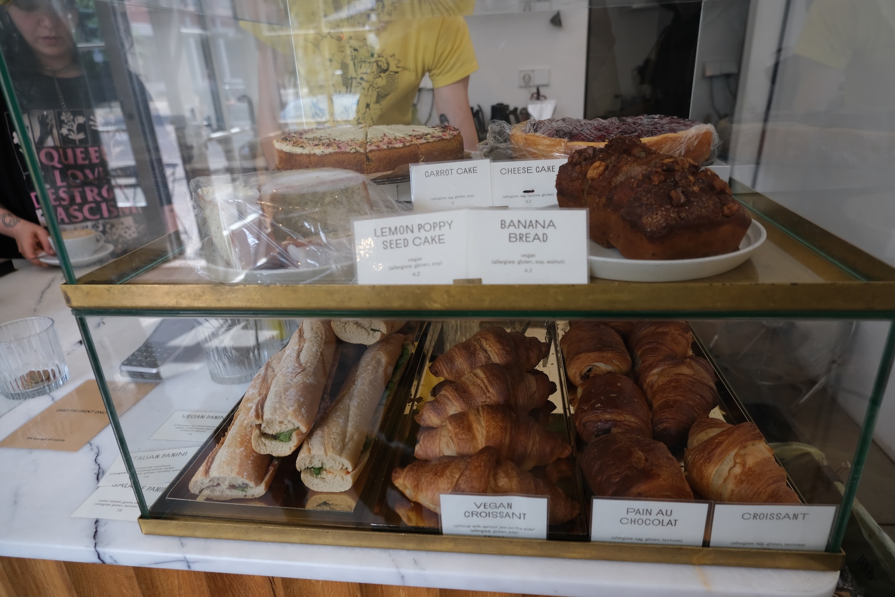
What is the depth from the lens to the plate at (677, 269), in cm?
49.4
